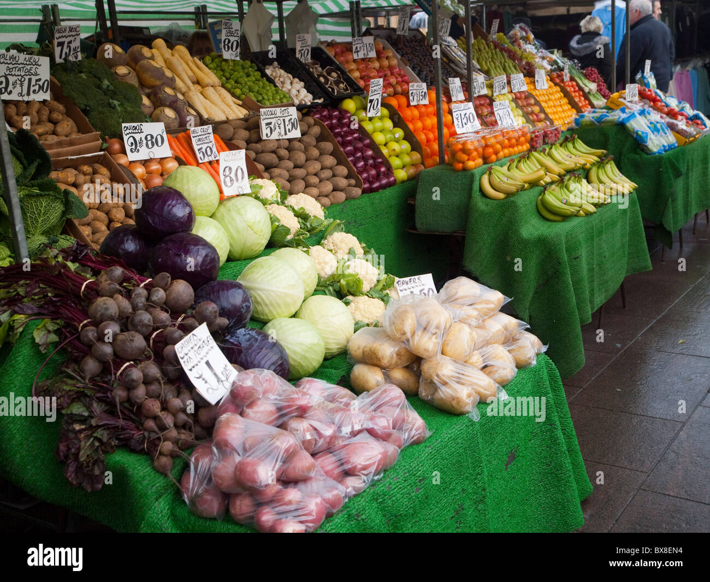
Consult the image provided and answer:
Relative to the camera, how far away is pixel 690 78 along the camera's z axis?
11883 mm

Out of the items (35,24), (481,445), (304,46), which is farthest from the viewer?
(35,24)

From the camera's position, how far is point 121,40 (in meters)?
4.73

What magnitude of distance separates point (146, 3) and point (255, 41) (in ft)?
12.0

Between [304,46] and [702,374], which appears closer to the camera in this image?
[702,374]

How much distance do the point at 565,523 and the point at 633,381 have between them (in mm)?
1656

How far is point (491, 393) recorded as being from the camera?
6.89ft

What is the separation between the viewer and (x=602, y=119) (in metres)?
5.68

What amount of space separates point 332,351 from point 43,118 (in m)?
2.17

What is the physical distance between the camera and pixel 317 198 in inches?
160

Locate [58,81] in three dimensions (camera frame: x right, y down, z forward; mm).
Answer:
(-1677, -1187, 3746)

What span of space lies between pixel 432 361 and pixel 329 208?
214cm

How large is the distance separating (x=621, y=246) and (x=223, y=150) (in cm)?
278

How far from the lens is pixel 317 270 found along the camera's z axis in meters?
2.94

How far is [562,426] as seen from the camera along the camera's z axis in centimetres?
253

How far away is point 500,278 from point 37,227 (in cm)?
251

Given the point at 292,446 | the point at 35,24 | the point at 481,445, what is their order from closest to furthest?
the point at 292,446, the point at 481,445, the point at 35,24

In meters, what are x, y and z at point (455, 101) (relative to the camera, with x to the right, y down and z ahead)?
(0.86, -1.61, 5.63)

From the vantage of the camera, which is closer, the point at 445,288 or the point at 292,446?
the point at 292,446

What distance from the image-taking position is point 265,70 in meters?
4.91

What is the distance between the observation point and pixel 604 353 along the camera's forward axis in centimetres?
427

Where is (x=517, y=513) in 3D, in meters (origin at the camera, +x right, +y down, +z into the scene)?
(0.55, 0.75, 2.24)

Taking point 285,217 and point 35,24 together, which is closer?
point 285,217
